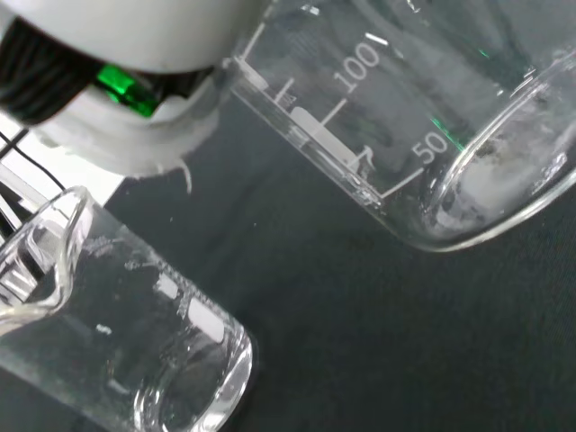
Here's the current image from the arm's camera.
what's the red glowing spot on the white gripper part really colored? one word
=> green
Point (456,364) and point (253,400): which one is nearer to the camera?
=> In the depth comparison of point (456,364) and point (253,400), the closer one is point (456,364).
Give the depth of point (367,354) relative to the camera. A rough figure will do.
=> Point (367,354) sits 20 centimeters from the camera.
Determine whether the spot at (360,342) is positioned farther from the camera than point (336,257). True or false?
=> false
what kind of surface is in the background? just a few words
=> a dark, plain surface
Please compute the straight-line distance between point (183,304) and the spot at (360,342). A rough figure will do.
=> Taking depth into account, point (183,304) and the spot at (360,342) are 7 centimeters apart.
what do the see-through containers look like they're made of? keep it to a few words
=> clear glass
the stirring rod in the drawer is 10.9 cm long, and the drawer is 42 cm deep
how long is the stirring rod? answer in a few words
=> 10.9 cm
